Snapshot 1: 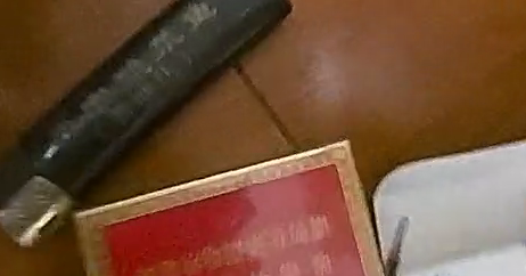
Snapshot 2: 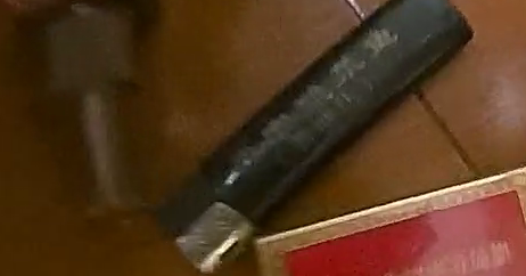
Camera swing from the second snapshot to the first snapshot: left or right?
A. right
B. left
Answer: A
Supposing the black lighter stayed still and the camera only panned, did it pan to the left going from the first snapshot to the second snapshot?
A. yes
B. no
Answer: A
